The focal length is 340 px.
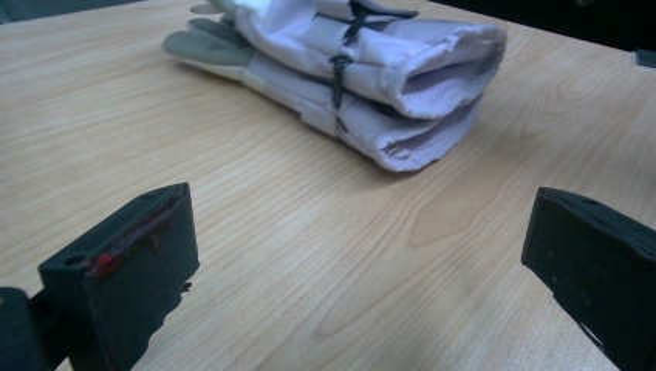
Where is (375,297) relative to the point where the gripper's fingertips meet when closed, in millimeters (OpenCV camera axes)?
(9, 38, 22)

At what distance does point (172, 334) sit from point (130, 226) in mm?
76

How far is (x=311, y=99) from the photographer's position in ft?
0.691

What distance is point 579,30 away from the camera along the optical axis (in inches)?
15.49

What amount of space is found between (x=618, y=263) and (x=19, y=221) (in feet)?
0.733

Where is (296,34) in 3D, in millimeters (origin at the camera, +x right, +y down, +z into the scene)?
(-20, -94, 209)

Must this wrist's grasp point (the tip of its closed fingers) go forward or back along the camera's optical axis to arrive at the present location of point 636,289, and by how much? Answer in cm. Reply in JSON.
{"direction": "back", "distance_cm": 5.3}

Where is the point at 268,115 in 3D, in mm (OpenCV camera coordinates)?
(-42, -50, 237)

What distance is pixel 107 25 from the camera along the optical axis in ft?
1.197

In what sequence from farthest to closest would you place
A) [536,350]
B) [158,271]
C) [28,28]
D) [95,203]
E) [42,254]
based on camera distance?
[28,28], [95,203], [42,254], [536,350], [158,271]

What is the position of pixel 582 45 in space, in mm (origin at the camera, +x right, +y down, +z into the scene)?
(268, -148, 351)

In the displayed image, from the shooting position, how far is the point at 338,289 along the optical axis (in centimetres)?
13.7

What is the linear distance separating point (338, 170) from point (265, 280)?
0.258 feet

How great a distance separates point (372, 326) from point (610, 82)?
12.37 inches

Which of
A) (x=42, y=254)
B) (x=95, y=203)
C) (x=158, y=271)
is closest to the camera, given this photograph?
(x=158, y=271)

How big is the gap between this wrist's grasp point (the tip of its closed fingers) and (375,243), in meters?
0.048

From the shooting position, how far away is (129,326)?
0.062 meters

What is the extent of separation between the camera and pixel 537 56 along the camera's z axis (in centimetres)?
33.0

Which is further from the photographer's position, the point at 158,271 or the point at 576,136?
the point at 576,136

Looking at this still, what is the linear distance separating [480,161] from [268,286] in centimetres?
14.6

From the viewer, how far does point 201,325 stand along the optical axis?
12.5 cm

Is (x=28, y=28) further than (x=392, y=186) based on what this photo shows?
Yes

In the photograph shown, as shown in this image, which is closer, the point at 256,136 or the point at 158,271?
the point at 158,271

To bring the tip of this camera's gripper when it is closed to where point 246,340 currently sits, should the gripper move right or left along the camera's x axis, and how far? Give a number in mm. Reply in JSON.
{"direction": "left", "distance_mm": 39}

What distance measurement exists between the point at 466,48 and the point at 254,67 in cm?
14.3

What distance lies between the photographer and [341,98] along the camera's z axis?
0.637 feet

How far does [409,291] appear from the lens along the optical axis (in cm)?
13.8
